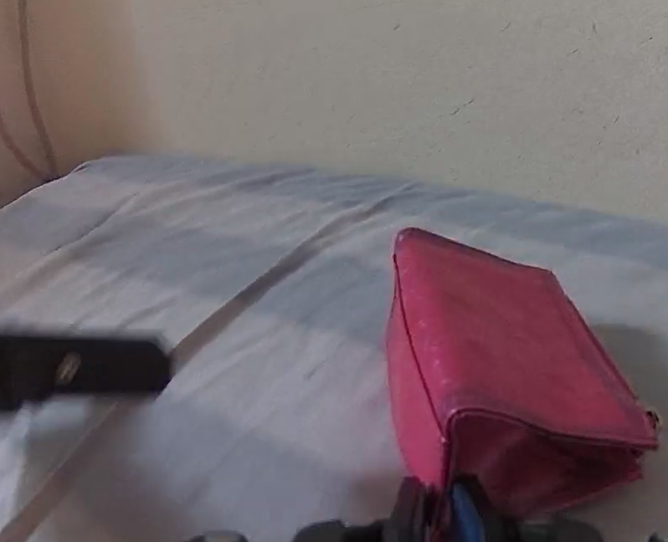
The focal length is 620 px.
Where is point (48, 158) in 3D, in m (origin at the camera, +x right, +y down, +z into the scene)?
(-0.343, -0.140, 0.682)

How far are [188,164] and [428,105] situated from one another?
0.187 metres

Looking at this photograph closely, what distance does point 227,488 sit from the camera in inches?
6.93

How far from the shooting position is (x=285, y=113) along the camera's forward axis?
0.465 m

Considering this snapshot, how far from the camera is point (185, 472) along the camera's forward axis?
0.606 feet

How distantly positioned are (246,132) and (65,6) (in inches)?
10.76

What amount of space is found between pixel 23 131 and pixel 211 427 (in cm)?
60.8

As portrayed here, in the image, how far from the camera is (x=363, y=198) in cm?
35.6

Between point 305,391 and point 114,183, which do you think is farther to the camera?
point 114,183

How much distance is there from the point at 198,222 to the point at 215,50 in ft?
0.630

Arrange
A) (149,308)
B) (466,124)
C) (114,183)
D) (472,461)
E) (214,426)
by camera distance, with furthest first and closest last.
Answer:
1. (114,183)
2. (466,124)
3. (149,308)
4. (214,426)
5. (472,461)

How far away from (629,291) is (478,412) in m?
0.155

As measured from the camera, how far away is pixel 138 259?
329 millimetres

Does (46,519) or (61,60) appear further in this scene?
(61,60)

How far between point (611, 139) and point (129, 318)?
0.273 metres

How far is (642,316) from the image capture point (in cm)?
21.8

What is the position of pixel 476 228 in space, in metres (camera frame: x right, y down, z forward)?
(0.069, -0.021, 0.301)

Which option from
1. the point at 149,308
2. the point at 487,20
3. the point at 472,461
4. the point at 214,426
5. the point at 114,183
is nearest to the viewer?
the point at 472,461

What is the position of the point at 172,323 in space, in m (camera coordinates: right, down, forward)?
(-0.070, 0.021, 0.264)

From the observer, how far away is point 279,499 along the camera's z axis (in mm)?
170

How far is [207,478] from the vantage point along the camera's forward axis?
0.181m

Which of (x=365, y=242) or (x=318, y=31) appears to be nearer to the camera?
(x=365, y=242)

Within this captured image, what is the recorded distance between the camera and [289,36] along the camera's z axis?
1.410ft
